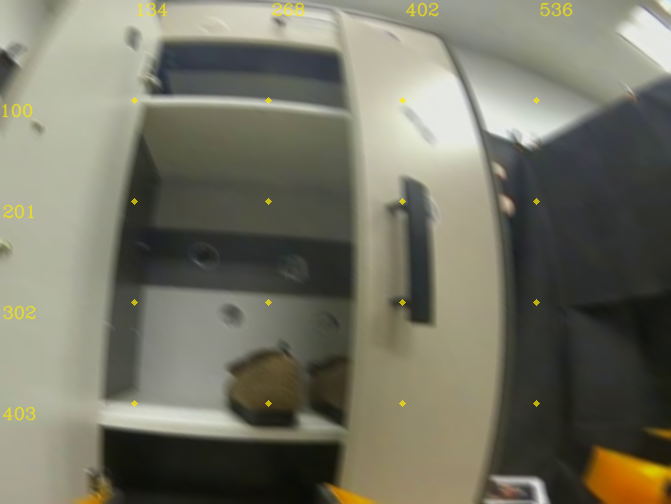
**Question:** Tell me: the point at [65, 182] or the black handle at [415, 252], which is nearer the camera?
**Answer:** the point at [65, 182]

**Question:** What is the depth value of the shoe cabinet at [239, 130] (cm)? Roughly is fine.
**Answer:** 58 centimetres

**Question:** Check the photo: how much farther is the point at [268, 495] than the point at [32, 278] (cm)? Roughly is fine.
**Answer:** 36 centimetres

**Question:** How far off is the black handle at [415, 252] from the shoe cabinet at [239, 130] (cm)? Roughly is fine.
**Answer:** 36 centimetres

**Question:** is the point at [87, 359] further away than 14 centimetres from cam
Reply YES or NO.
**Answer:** YES

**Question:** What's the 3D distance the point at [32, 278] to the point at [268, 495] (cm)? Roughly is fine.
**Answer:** 60 centimetres

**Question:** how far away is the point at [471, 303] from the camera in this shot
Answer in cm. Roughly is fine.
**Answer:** 42 centimetres

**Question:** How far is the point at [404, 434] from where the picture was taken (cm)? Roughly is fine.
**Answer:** 34 centimetres

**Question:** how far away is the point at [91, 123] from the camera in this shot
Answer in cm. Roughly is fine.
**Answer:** 30 centimetres

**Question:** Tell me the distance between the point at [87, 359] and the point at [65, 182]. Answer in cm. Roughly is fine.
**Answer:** 20 centimetres

